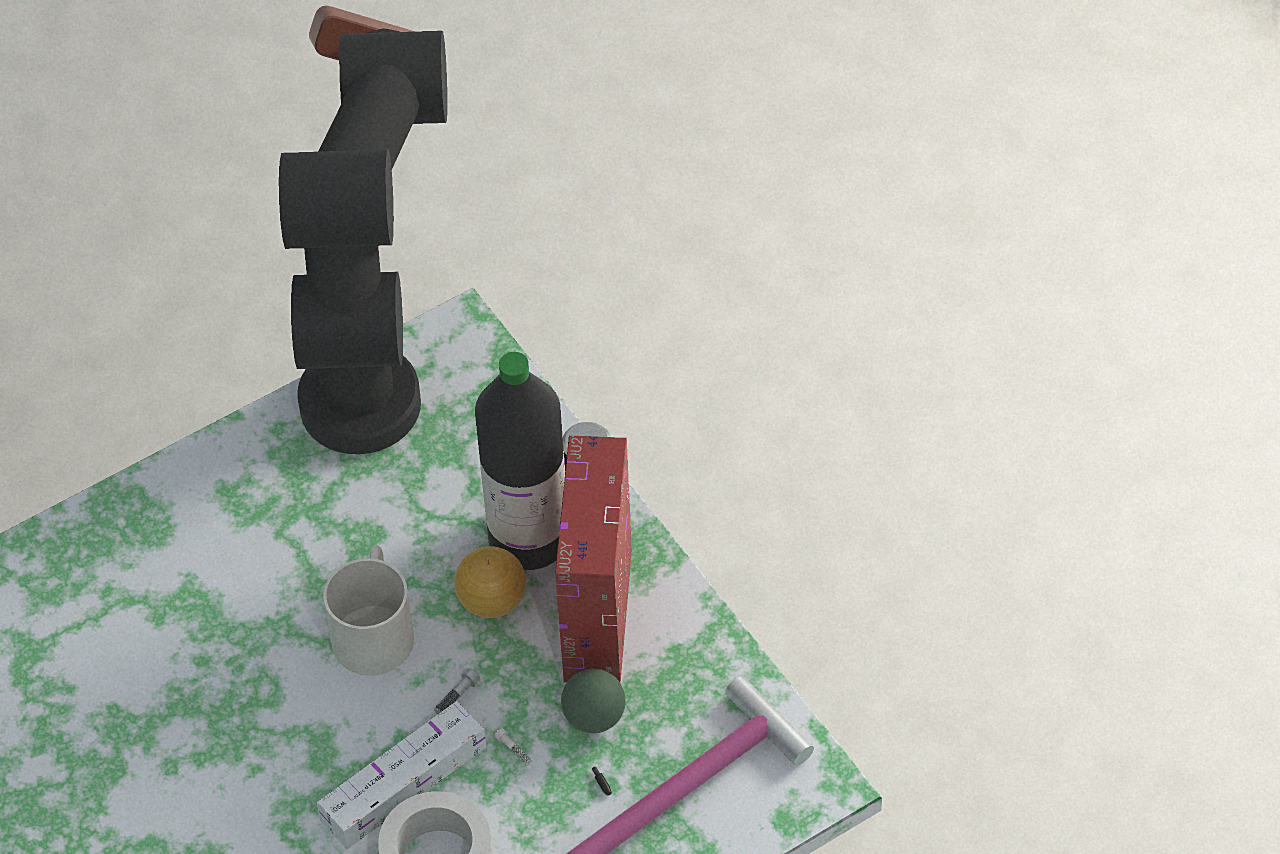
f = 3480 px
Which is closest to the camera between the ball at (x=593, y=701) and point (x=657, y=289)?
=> The ball at (x=593, y=701)
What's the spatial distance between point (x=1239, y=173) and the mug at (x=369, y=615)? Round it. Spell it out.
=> Six feet
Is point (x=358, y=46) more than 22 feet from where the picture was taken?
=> No
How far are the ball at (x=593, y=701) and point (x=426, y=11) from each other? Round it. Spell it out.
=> Six feet
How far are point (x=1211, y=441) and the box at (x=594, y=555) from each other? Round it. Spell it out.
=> Four feet
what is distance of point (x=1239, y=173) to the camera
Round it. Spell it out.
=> Sixteen feet
